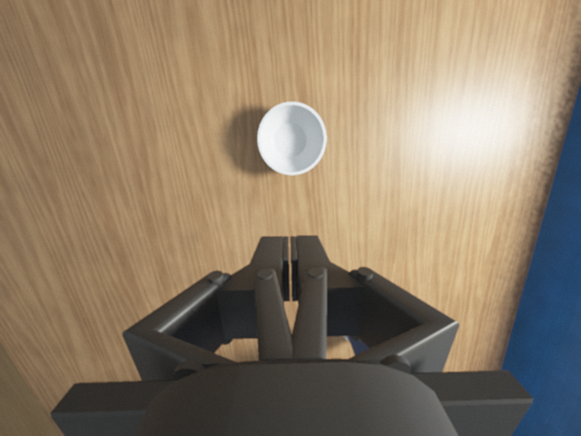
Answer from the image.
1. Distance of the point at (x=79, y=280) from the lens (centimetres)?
Estimated at 36.3 centimetres.
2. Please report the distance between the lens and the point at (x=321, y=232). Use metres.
Somewhere near 0.375 metres.
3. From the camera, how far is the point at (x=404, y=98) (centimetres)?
32.3 centimetres from the camera.
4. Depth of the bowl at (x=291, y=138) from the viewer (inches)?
Maybe 12.7 inches.
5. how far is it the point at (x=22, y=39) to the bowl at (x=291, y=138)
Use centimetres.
roughly 33.5 centimetres
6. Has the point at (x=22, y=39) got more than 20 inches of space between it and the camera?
no
